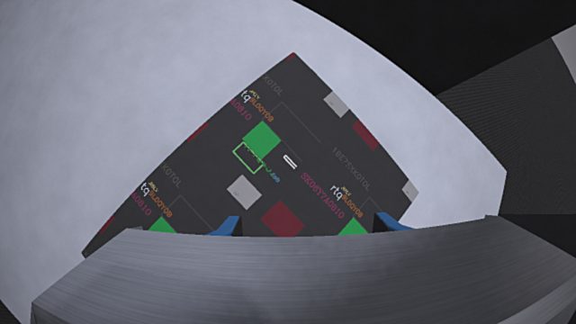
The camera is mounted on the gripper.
Say whether the book seen at (271, 168) is less than 10 centimetres from the pincer tips. Write 1 for yes and 0 for no. 1
What's the planar correction from the current tool axis to pixel (408, 166)? Roughly is fine. right by 11 centimetres, up by 1 centimetre
Approach-axis distance from fingertips to pixel (76, 59), please. Roughly is fine. 8 centimetres
Fingertips to pixel (130, 204), what's the distance? Roughly is fine. 13 centimetres
which direction should the robot hand go, and how much, to face pixel (76, 59) straight on
Roughly is fine. left by 23 centimetres, up by 13 centimetres
Measured only along the gripper's pointing direction, how far away from the fingertips is pixel (408, 166)? Roughly is fine. 12 centimetres
